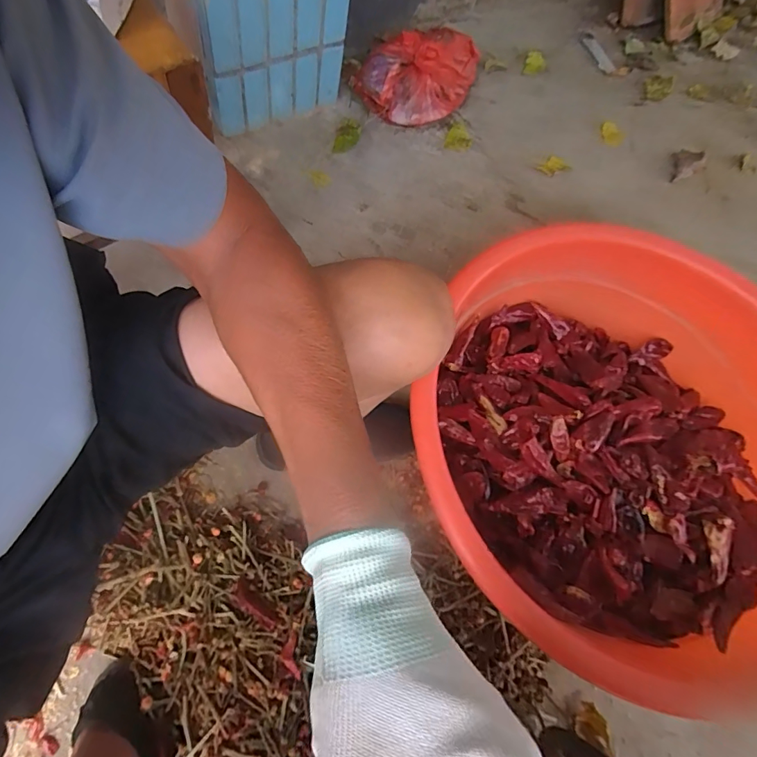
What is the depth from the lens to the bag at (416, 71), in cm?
98.7
